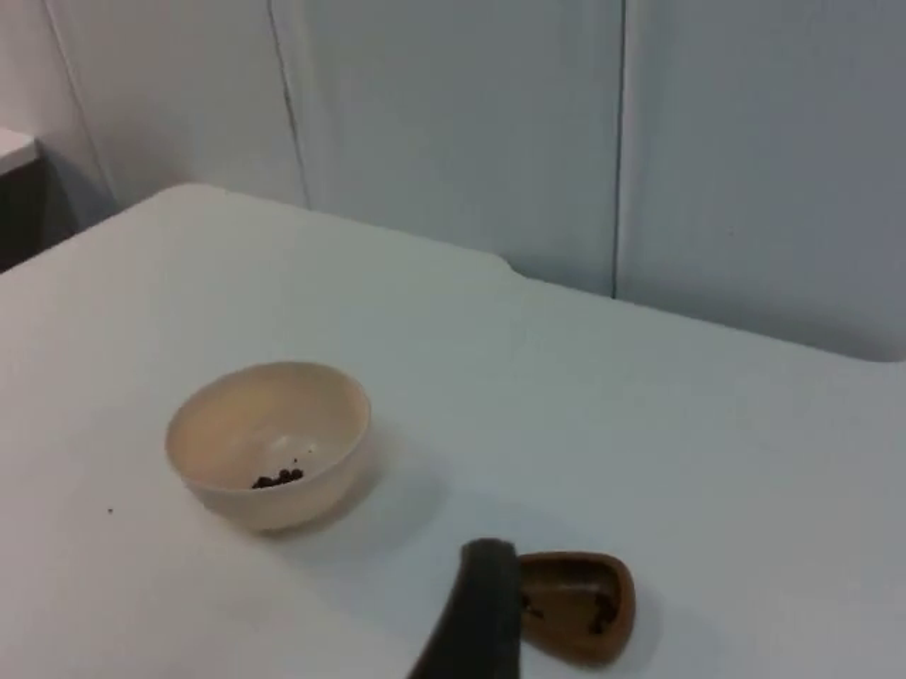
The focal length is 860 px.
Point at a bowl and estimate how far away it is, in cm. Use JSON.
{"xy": [272, 418], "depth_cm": 68.2}
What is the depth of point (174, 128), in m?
1.108
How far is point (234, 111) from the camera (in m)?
1.033
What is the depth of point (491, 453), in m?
0.679
